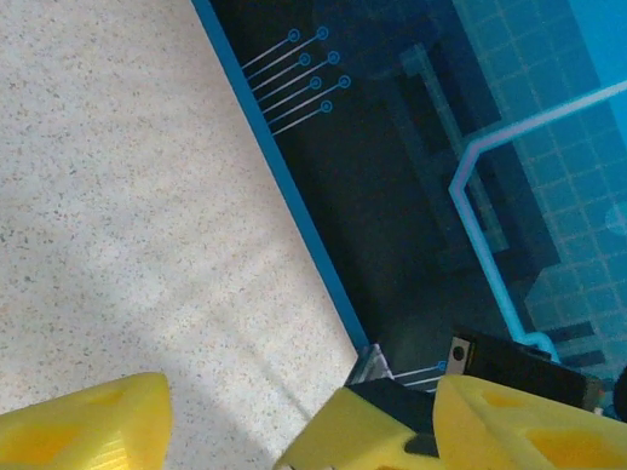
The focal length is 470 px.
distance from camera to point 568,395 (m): 0.153
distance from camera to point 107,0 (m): 0.480
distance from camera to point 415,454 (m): 0.134
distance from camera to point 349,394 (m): 0.155
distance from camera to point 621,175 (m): 0.576
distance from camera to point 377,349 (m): 0.746
